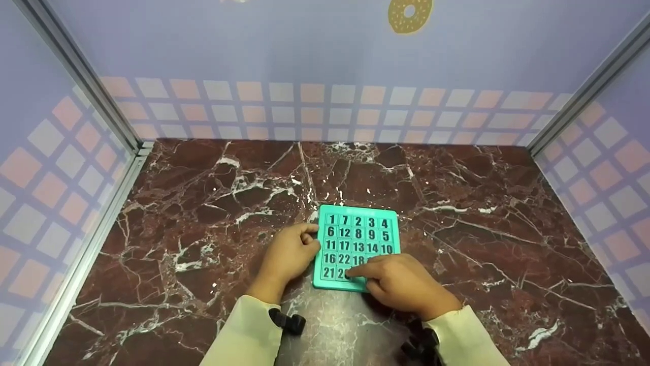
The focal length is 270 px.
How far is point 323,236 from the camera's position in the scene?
0.596 m

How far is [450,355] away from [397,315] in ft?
0.404

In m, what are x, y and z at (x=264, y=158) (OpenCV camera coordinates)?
(-0.175, -0.082, 0.737)

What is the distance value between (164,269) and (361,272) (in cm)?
39.5

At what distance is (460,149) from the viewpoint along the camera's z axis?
0.816m

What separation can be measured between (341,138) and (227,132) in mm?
330

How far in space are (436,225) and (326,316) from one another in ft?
1.112

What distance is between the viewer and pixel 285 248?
1.634 feet

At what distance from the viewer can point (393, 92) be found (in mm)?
682

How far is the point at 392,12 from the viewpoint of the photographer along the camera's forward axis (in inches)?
21.25

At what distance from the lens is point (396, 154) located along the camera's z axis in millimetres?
778

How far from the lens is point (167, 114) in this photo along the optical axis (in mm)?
704

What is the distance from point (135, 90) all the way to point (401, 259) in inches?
28.53

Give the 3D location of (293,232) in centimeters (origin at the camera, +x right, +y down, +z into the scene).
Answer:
(-6.6, 8.6, 52.1)

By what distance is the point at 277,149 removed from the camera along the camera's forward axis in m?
0.763

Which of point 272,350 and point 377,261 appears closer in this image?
point 272,350

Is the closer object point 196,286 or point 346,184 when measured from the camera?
point 196,286

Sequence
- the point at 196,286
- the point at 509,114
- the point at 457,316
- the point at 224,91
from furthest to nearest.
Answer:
the point at 509,114 > the point at 224,91 > the point at 196,286 > the point at 457,316

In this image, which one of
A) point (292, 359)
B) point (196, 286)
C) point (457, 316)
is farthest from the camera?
point (196, 286)

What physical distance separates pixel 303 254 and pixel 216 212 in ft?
0.837

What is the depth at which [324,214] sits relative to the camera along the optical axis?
2.077 feet

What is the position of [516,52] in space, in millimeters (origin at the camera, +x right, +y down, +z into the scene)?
(447, -320, 630)

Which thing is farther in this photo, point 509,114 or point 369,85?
point 509,114
